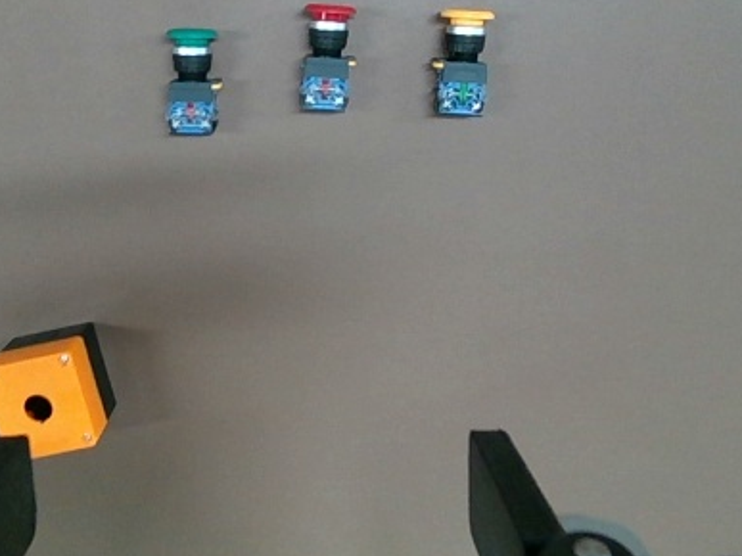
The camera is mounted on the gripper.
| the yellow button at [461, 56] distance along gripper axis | 15.9 in |
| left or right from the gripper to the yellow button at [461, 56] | right |
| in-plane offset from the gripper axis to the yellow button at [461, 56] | 5.3 in right and 4.0 in up |
